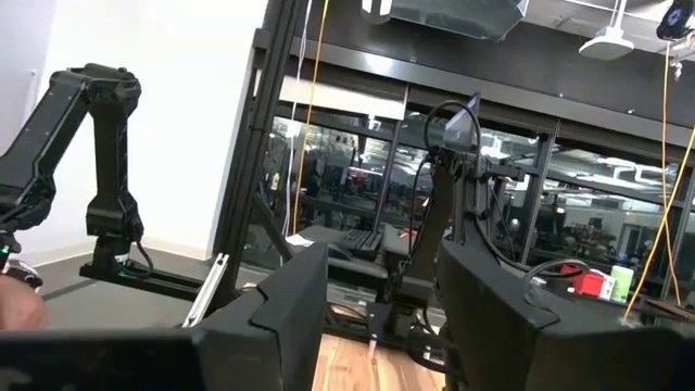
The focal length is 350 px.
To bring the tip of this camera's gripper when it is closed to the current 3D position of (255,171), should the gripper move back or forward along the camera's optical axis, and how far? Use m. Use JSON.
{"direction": "forward", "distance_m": 0.571}

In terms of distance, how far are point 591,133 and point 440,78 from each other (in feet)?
5.45

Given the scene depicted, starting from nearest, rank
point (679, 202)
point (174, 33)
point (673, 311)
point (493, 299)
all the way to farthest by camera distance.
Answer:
point (493, 299) → point (673, 311) → point (174, 33) → point (679, 202)

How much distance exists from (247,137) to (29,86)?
240.4 cm

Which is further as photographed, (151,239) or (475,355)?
(151,239)

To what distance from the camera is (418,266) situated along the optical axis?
67.0 centimetres

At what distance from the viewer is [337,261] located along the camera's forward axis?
1.04 metres

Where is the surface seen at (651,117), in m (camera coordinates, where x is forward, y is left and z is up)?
(3.503, -2.986, 0.789)

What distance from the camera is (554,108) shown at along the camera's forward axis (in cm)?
353.6

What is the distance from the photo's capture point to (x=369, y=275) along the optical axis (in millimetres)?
1015

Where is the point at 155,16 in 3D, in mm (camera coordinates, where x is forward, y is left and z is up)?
(2917, 1663, 1503)

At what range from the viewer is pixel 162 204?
308.1 centimetres

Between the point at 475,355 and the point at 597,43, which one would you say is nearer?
the point at 475,355

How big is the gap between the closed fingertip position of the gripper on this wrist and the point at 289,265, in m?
0.04

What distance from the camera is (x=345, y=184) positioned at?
3.56 metres

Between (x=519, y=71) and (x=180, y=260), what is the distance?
378.5 cm

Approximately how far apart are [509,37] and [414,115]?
1277 mm

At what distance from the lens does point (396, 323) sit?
691 mm

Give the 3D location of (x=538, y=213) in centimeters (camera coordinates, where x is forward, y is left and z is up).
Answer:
(363.3, -190.7, -17.8)

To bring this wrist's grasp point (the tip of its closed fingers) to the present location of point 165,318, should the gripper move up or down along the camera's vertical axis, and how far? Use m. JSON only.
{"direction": "down", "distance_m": 0.193}

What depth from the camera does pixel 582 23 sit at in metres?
3.45

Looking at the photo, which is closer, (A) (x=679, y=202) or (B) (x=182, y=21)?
(B) (x=182, y=21)

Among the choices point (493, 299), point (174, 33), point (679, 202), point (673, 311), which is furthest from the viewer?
point (679, 202)

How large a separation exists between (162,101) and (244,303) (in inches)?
136.22

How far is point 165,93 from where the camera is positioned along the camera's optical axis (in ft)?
9.86

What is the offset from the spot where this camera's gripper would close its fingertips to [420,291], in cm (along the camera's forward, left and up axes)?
(55.8, -11.6, -16.2)

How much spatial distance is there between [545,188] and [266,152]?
11.960 feet
